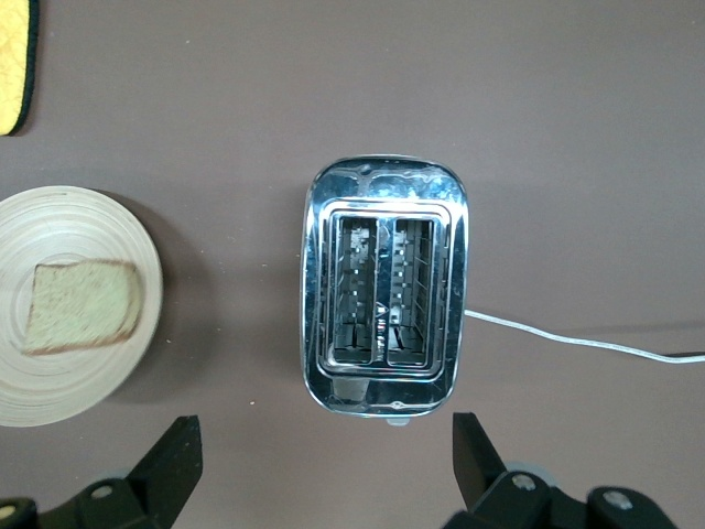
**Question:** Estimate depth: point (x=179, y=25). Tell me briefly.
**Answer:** 54.5 centimeters or so.

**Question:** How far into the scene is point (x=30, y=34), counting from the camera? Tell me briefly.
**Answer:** Depth: 54.0 centimeters.

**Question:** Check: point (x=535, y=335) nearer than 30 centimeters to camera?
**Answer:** no

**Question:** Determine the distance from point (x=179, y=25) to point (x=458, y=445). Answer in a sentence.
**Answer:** My estimate is 60.7 centimeters.

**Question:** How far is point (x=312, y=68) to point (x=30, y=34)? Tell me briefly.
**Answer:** 36.1 centimeters

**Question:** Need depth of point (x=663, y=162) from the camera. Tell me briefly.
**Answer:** Close to 55.4 centimeters.

